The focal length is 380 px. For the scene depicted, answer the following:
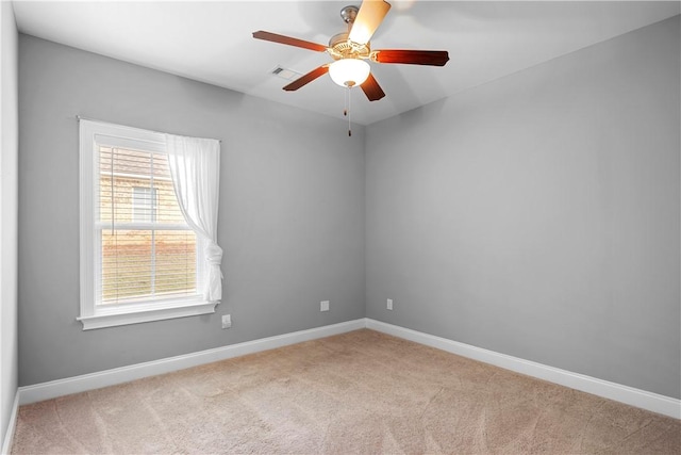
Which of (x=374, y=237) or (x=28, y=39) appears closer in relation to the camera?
(x=28, y=39)

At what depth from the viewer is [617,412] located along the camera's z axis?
2639 mm

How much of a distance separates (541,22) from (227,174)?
9.46 feet

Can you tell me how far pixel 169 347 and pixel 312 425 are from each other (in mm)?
1637

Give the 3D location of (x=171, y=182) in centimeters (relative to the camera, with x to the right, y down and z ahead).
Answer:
(-152, -40, 346)

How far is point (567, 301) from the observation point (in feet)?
10.2

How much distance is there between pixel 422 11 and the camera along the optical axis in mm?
2496

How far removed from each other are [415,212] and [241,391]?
2.55m

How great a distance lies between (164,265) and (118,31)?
1877 millimetres

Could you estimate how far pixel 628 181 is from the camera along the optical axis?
110 inches

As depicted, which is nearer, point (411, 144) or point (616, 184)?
point (616, 184)

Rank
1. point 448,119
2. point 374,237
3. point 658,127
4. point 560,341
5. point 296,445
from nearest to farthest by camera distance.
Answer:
1. point 296,445
2. point 658,127
3. point 560,341
4. point 448,119
5. point 374,237

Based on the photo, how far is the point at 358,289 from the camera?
4887 millimetres

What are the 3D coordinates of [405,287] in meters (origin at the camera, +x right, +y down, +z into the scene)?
(0.75, 0.69, 4.43)

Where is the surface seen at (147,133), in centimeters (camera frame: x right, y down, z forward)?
(-165, -80, 330)

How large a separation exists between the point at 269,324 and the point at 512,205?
2680 millimetres

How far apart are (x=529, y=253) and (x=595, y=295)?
23.2 inches

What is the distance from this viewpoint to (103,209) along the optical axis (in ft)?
10.2

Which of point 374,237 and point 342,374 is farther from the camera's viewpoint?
point 374,237

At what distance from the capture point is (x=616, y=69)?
2.86 meters

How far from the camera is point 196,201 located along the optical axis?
350 cm

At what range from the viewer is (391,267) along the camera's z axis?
4.63 metres

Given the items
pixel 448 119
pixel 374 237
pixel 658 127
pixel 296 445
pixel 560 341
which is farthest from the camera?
pixel 374 237
